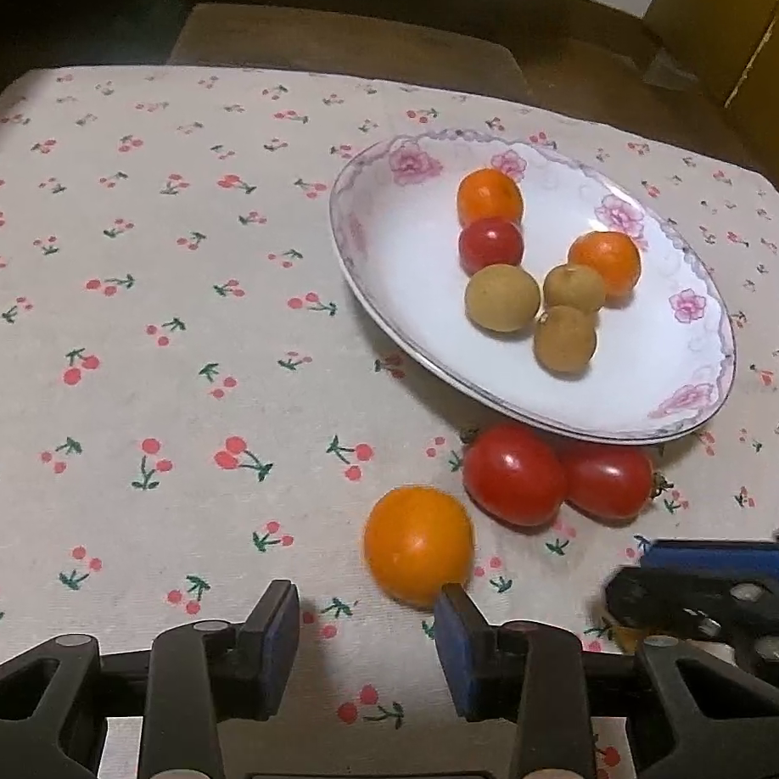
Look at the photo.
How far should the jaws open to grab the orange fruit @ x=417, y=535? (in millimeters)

Close to 32 mm.

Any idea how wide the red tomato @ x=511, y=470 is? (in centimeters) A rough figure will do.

Roughly 4 cm.

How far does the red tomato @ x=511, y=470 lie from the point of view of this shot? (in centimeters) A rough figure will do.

That's 20 cm.

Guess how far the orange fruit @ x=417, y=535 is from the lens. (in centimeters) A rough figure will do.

Somewhere near 17 cm.

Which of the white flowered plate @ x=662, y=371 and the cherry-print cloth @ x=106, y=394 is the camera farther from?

The white flowered plate is the farther one.

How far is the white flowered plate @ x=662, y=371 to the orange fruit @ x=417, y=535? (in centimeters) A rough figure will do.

Close to 16 cm.

